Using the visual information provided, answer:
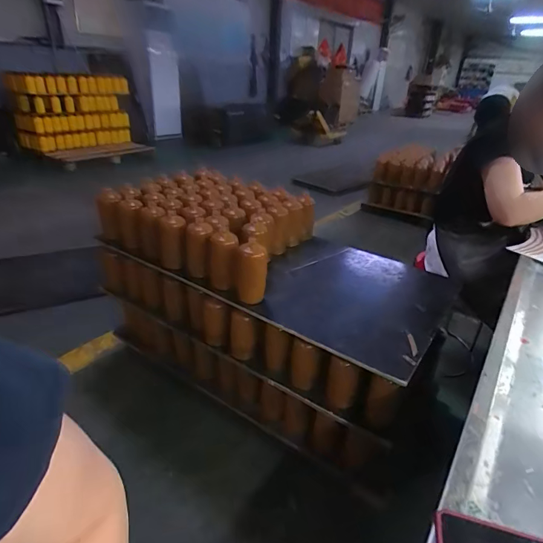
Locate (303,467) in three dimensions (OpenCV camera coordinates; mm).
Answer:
(92, 559, 1077)

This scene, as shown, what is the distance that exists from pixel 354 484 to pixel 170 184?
48.50 inches

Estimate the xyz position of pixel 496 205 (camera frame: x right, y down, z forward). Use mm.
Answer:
(680, -200, 1144)

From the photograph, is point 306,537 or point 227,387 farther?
point 227,387

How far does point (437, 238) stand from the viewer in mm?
1464

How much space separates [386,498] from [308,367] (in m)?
0.381

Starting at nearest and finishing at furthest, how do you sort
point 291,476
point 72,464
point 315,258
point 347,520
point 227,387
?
point 72,464, point 347,520, point 291,476, point 227,387, point 315,258

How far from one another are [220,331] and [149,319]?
0.353 metres

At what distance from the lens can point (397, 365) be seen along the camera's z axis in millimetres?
923

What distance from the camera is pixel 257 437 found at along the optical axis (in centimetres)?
115.9

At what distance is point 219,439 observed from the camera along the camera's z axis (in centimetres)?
120.0

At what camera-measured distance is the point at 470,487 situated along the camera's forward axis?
441mm

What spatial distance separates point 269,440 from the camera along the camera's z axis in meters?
1.142

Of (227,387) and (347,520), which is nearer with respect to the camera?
(347,520)

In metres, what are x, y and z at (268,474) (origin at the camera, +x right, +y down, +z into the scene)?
(-0.008, 0.589, 1.094)

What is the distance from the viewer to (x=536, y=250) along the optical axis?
106.6cm

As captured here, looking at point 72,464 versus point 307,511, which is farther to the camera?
point 307,511

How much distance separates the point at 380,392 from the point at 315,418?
277 millimetres

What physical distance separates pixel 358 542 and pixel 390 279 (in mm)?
763

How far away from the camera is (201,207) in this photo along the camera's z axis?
4.503 feet

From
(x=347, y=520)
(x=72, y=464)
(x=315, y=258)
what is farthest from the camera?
(x=315, y=258)

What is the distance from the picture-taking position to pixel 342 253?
4.556 feet

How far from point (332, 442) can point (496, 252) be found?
0.836 meters
